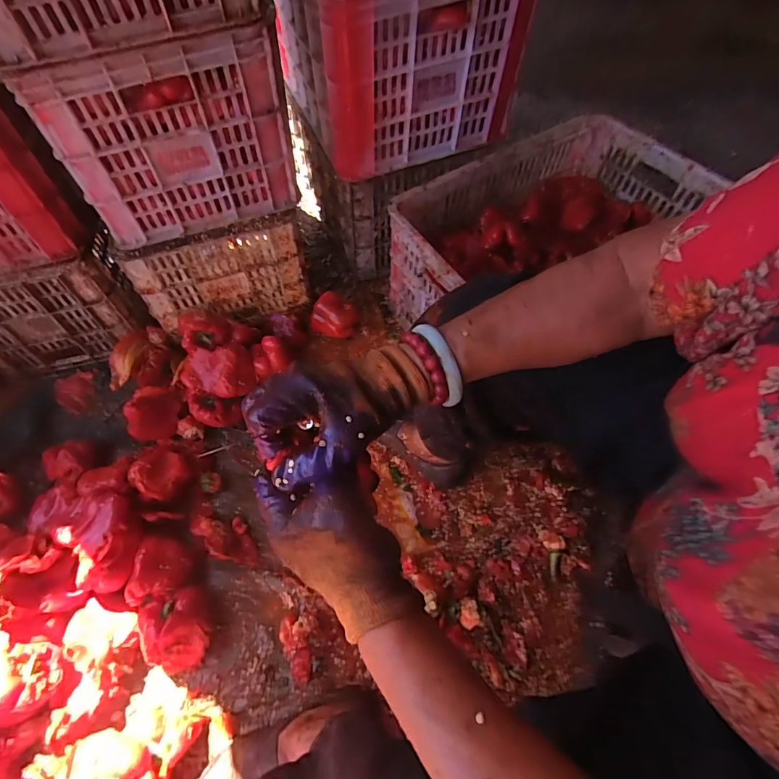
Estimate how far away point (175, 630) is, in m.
0.613
